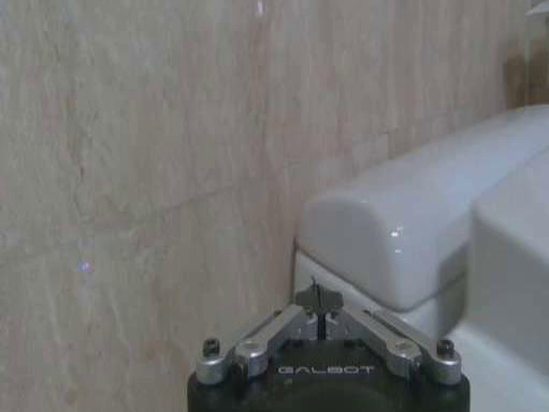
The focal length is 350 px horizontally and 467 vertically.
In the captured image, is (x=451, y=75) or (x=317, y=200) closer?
(x=317, y=200)

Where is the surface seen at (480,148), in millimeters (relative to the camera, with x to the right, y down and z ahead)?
(230, -48, 367)

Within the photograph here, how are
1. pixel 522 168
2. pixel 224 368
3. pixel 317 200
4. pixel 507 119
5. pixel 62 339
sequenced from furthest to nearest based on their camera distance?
pixel 507 119 → pixel 317 200 → pixel 62 339 → pixel 522 168 → pixel 224 368

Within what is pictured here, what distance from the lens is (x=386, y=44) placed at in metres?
0.468

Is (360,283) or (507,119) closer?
(360,283)

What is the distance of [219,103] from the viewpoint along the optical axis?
1.145 feet

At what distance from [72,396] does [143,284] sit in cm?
8.4

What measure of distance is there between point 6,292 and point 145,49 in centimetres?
17.6

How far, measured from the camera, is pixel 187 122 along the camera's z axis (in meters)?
0.334

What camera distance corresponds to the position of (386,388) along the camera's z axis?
0.381 ft

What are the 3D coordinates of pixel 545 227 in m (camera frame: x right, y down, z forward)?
(0.176, 0.011, 0.211)

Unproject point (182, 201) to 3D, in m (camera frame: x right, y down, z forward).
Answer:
(-0.087, -0.004, 0.340)

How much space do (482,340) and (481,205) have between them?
0.240 feet

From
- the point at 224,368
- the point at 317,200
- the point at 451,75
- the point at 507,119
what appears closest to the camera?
the point at 224,368

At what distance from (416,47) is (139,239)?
1.414ft

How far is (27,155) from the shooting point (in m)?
0.274

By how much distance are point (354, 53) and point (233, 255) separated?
246 mm

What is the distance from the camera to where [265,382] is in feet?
0.400

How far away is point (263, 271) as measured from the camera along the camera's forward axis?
398 millimetres

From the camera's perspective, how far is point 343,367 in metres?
0.126

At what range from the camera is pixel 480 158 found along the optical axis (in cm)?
34.4

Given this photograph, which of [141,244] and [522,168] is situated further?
[141,244]
